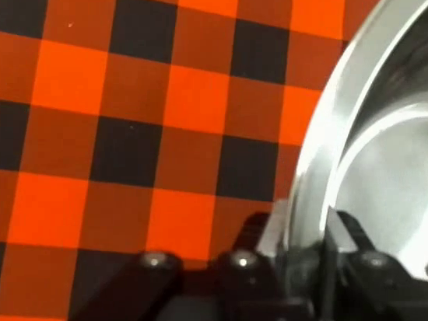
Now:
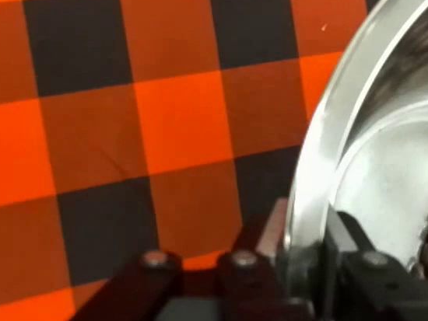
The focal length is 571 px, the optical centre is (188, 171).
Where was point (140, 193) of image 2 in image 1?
out of view
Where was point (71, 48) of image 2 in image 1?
out of view
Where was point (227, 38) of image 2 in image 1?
out of view
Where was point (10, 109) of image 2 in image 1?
out of view
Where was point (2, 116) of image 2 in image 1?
out of view
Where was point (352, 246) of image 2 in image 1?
on the gripper
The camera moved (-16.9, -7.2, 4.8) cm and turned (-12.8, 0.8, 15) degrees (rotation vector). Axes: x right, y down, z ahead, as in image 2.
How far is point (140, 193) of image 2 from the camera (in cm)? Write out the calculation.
In image 1: out of view, so can't triangulate
Depth by eye ≈ 24.7 cm
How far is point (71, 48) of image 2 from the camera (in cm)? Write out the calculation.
In image 1: out of view, so can't triangulate
Depth by eye ≈ 23.7 cm
